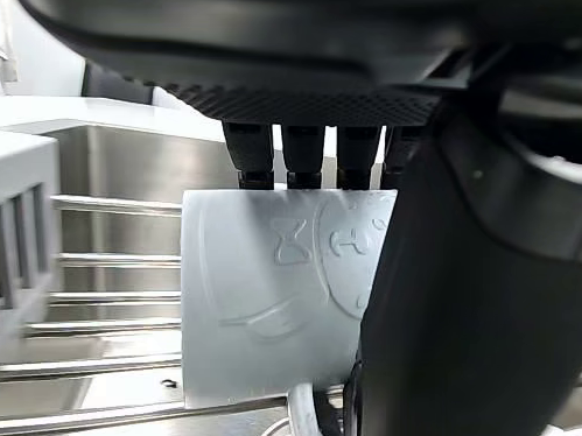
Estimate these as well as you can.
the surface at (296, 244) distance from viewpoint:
4 in
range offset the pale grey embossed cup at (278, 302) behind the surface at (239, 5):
2 in
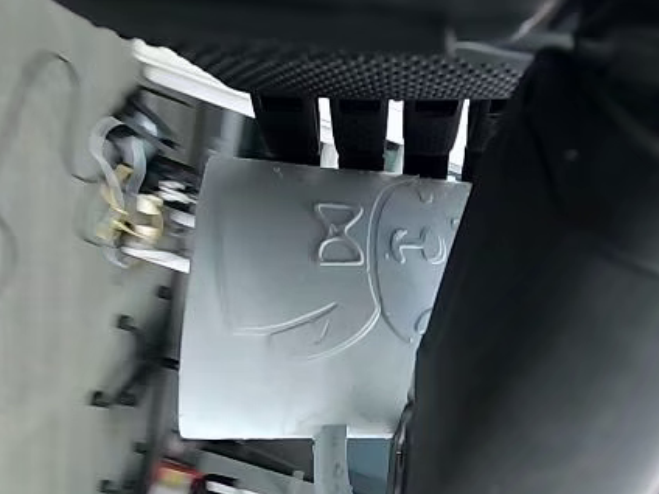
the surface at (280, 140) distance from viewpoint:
5 in
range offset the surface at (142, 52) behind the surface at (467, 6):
58 in
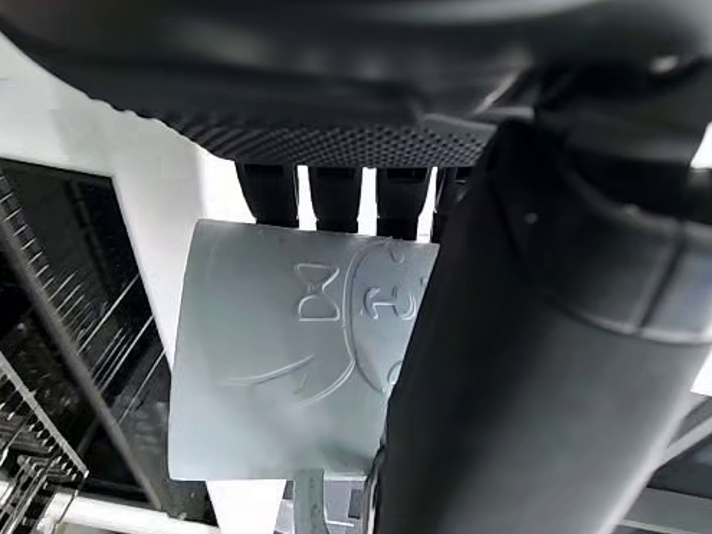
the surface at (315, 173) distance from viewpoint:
5 in
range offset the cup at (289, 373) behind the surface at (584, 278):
2 in
